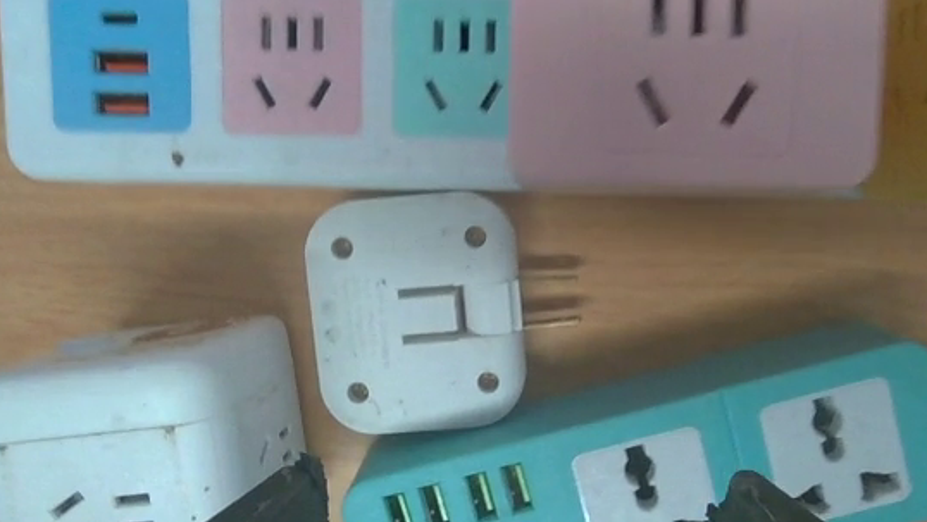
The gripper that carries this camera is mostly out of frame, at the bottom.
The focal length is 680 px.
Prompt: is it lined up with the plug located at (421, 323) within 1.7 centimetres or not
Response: nope

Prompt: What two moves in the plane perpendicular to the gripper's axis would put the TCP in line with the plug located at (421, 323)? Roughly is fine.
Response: Move the gripper 3 centimetres to the left and 2 centimetres down.

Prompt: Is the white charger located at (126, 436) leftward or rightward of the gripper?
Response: Hmm, left.

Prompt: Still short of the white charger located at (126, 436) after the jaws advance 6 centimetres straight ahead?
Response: nope

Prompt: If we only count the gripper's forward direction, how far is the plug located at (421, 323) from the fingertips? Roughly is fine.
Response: It's 9 centimetres.

